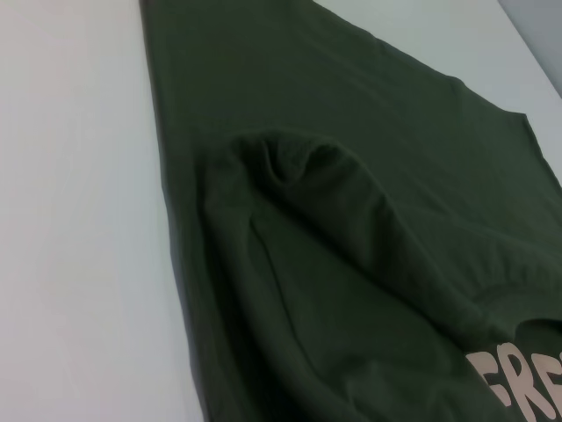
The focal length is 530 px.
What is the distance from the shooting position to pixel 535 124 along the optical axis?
0.705 metres

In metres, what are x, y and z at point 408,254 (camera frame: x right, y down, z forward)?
(0.065, 0.019, 0.263)

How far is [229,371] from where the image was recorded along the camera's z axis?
0.657 feet

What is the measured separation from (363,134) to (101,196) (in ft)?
0.728

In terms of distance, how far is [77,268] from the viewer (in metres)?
0.189

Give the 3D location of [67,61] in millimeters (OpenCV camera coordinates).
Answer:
(-93, -69, 241)

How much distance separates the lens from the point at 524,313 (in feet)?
1.245

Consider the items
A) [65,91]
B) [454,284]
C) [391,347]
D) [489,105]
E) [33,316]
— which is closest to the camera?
[33,316]

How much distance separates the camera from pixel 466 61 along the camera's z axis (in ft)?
2.167

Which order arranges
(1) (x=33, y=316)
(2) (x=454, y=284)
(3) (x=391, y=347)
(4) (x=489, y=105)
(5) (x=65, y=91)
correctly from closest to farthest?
1. (1) (x=33, y=316)
2. (5) (x=65, y=91)
3. (3) (x=391, y=347)
4. (2) (x=454, y=284)
5. (4) (x=489, y=105)

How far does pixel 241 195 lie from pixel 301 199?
0.095 feet

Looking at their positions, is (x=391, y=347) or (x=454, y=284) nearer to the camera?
(x=391, y=347)

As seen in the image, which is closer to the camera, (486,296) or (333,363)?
(333,363)

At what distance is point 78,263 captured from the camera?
19.0cm

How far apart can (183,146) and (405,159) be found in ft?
0.671

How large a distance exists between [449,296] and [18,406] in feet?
0.672

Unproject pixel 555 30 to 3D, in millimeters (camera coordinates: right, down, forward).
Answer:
(489, -322, 940)

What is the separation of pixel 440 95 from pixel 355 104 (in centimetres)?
16.9

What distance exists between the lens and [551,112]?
804 millimetres

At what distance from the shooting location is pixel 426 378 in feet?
0.893

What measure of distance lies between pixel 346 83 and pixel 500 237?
17.2 centimetres

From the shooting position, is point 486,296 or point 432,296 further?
point 486,296

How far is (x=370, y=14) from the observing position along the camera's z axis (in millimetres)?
532
